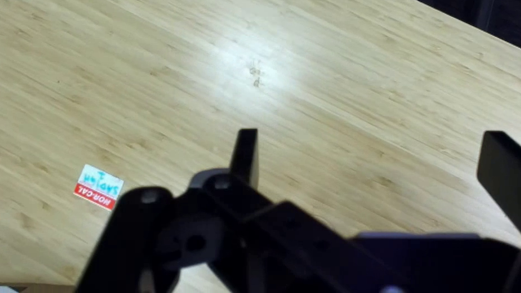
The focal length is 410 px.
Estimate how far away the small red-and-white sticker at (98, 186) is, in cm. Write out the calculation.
Actual span: about 3.8 cm
Edge pixels: (91, 202), (105, 172)
Span in the image = sqrt((105 - 91)^2 + (202 - 172)^2) = 33 px
Depth = focal length * actual span / span in the image = 410 * 3.8 / 33 = 47.2 cm
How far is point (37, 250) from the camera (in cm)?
47.2
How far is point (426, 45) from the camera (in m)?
0.440
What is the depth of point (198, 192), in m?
0.114
